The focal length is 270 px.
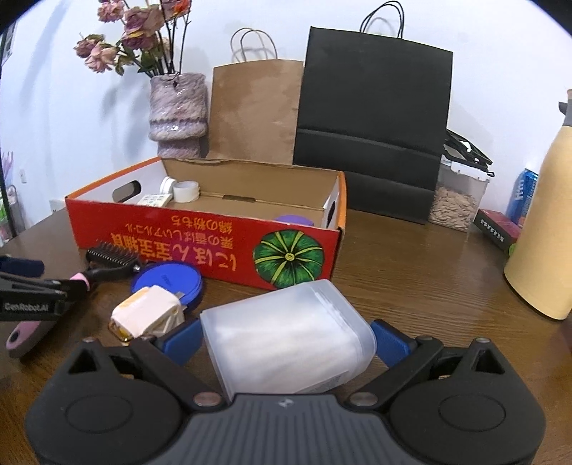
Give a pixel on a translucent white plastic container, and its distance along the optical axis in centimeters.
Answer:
(286, 343), 11.8 centimeters

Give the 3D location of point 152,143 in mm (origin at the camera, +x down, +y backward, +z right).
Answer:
(-317, -618, -375)

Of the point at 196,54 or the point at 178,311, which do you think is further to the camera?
the point at 196,54

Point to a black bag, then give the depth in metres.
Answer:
(372, 125), 0.382 metres

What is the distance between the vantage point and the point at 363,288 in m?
0.258

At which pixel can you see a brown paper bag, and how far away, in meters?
[256, 111], 0.457 meters

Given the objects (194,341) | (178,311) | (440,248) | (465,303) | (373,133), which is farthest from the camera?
(373,133)

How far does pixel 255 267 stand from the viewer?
0.231 meters

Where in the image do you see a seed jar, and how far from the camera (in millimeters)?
(456,200), 403 millimeters

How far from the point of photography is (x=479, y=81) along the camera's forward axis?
35.0cm

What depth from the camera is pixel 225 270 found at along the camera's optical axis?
0.786 ft

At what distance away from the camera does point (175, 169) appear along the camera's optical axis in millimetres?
433

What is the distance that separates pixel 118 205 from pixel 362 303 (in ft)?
0.842

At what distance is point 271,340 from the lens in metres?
0.119

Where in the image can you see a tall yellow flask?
(547, 229)

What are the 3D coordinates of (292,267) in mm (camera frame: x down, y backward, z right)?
(8, -223, 4)

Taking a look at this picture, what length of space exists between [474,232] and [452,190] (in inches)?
4.46

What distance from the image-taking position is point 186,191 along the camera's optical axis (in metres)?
0.405

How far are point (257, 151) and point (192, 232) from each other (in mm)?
322

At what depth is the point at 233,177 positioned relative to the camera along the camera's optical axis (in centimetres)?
42.5

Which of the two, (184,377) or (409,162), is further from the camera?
(409,162)

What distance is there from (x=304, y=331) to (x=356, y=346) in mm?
26
